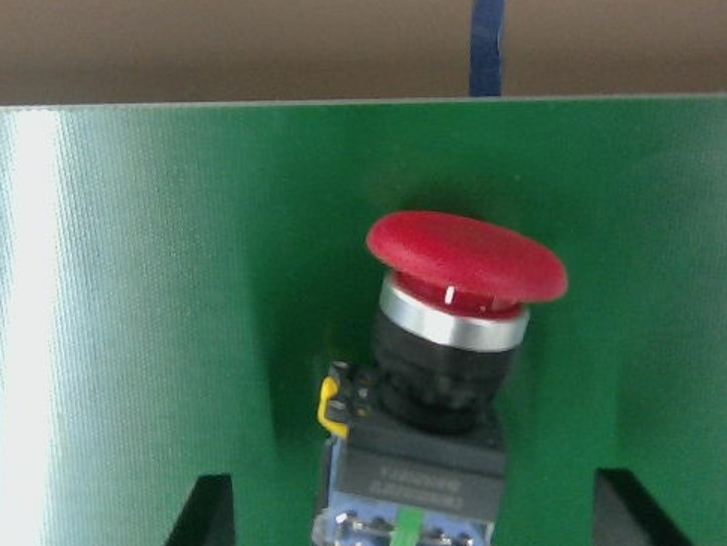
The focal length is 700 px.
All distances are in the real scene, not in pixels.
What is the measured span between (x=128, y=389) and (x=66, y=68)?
4.35 inches

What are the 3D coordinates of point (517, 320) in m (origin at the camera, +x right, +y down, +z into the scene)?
(0.031, 0.010, 0.142)

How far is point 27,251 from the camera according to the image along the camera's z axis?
15.6 centimetres

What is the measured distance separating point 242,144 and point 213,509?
0.075 metres

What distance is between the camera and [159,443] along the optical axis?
16.5cm

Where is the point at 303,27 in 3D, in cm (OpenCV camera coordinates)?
(-1.8, -7.6, 21.2)

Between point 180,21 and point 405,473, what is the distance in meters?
0.151

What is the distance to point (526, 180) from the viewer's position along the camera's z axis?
6.09 inches

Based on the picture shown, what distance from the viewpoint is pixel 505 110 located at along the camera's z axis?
0.151 meters

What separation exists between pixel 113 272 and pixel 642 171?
4.75 inches

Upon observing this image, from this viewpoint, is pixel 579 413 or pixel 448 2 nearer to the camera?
pixel 579 413

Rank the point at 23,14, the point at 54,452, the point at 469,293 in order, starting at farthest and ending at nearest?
the point at 23,14 → the point at 54,452 → the point at 469,293

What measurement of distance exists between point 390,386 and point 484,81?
114 mm

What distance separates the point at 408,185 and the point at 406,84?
0.073 metres

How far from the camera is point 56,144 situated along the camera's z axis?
5.97 inches

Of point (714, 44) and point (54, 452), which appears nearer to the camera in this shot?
point (54, 452)

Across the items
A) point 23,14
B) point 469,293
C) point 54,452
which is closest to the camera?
point 469,293

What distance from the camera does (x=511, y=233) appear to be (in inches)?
5.82

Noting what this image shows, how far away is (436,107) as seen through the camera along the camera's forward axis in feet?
0.495

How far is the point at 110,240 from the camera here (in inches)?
6.14

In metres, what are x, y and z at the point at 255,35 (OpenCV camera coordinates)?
(-0.033, -0.073, 0.212)

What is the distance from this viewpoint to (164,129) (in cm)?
15.1

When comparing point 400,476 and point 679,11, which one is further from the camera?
point 679,11
